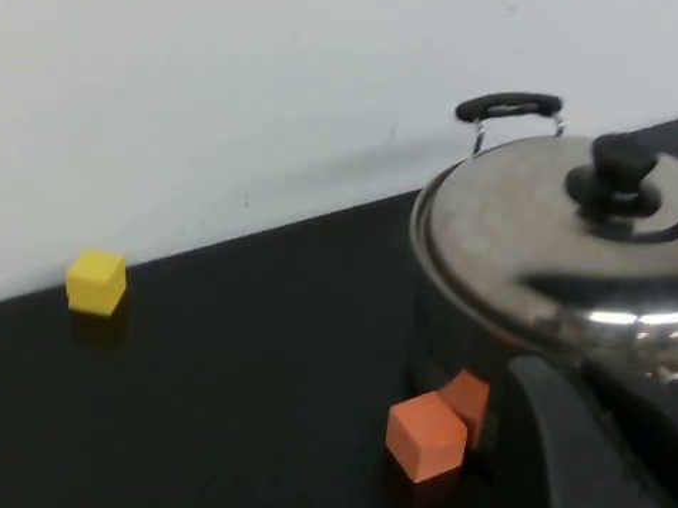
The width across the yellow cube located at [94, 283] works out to 5 cm.
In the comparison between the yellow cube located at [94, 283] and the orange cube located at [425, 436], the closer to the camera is the orange cube.
